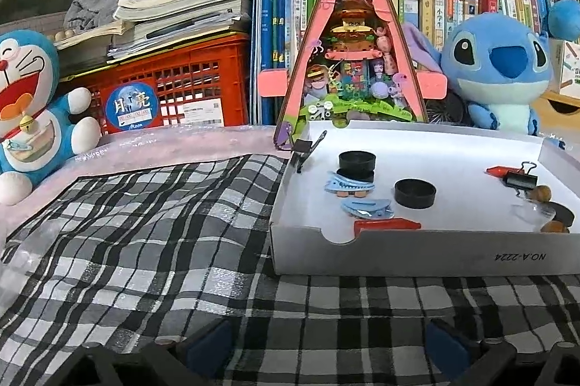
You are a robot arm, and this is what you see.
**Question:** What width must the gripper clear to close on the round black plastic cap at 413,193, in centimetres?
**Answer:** 3.2

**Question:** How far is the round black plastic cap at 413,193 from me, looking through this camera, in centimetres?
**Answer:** 25.0

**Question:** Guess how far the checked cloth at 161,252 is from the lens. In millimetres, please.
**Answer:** 204

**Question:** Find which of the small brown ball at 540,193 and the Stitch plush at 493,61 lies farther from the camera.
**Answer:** Stitch plush

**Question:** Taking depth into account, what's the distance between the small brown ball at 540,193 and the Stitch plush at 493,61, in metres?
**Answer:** 0.163

